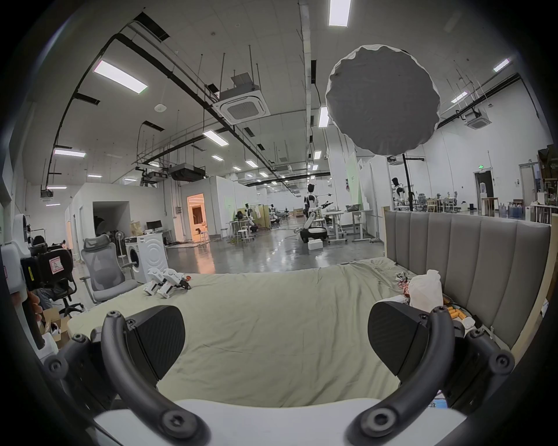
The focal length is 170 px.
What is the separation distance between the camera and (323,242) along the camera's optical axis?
3.96m

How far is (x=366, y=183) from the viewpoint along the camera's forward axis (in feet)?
12.00

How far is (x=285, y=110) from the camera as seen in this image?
18.588ft

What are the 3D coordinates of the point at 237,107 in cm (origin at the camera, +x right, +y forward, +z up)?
(-89.9, 290.6, 248.2)

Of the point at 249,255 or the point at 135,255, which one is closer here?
the point at 135,255

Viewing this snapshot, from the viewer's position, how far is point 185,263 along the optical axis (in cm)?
365.0

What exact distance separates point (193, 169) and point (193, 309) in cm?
726.1

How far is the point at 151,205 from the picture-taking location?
20.441 feet

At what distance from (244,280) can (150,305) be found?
26.10 inches

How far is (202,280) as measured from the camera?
3.761 ft

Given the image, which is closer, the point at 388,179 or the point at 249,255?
the point at 388,179

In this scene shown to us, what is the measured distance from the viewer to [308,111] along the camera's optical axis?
4621 mm

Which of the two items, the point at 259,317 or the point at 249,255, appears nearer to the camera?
the point at 259,317

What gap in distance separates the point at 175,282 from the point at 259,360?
2.757ft

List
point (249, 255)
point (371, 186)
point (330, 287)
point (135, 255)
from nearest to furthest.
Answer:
point (330, 287)
point (135, 255)
point (371, 186)
point (249, 255)

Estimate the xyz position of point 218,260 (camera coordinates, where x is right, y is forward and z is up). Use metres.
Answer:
(-1.475, 3.752, -0.882)

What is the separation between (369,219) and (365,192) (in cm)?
67.8

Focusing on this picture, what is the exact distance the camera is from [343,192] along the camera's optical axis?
219.58 inches

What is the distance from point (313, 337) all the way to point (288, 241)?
449.0 cm

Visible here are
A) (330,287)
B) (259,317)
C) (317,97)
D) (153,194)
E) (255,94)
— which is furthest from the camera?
(153,194)

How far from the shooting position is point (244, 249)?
4.57m

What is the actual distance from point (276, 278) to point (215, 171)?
7847 mm

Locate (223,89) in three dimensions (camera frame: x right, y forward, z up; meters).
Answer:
(-1.842, 4.071, 4.401)
